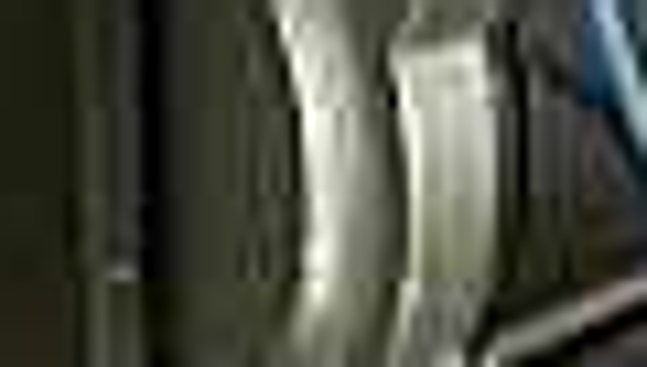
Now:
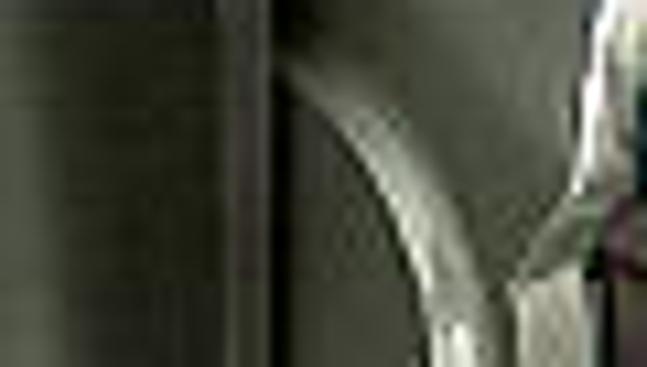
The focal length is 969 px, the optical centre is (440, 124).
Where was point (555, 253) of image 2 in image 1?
[446, 18]
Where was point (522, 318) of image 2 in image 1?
[405, 91]
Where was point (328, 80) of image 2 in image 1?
out of view
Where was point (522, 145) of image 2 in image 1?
out of view
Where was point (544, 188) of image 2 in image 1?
out of view
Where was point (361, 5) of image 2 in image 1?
out of view
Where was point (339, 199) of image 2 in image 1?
out of view
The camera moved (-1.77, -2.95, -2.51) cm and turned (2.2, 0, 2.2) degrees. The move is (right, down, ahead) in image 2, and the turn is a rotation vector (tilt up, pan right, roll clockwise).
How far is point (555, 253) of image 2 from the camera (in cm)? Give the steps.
In image 1: (446, 18)
Lens distortion: small
Without the rotation = (446, 18) rotated by (-2.2, 0, -2.2) degrees = (443, 55)
Parallax in y = 55 - 253 = -198 px
Pixels from centre = 55 - 124 = -69 px
Depth = (focal length * move down - pixels from centre * move ahead) / parallax = (969 * (-2.95) - (-69) * (-2.51)) / (-198) = (-2858.55 - 173.19) / (-198) = -3031.74 / (-198) = 15.3 cm
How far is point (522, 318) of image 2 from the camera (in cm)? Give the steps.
In image 1: (405, 91)
Lens distortion: small
Without the rotation = (405, 91) rotated by (-2.2, 0, -2.2) degrees = (404, 130)
Parallax in y = 130 - 318 = -188 px
Pixels from centre = 130 - 124 = 6 px
Depth = (focal length * move down - pixels from centre * move ahead) / parallax = (969 * (-2.95) - 6 * (-2.51)) / (-188) = (-2858.55 - (-15.06)) / (-188) = -2843.49 / (-188) = 15.1 cm
